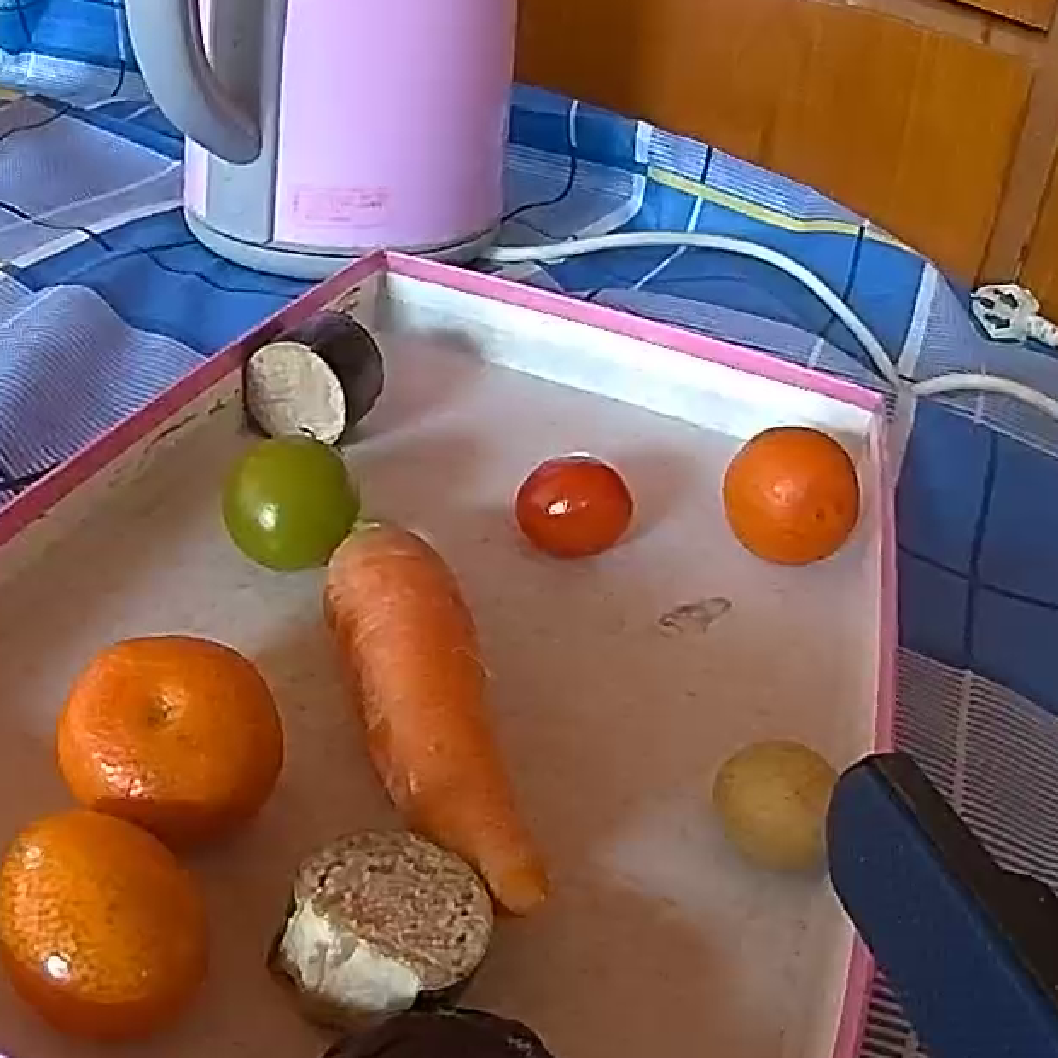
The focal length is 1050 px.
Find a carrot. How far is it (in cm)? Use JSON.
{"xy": [401, 625], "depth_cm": 21.0}
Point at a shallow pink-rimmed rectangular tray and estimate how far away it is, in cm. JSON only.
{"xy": [697, 987], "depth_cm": 16.7}
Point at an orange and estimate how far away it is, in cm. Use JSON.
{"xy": [99, 917], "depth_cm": 13.9}
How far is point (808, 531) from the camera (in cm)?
26.9
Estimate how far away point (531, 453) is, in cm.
32.4
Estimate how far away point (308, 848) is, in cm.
18.8
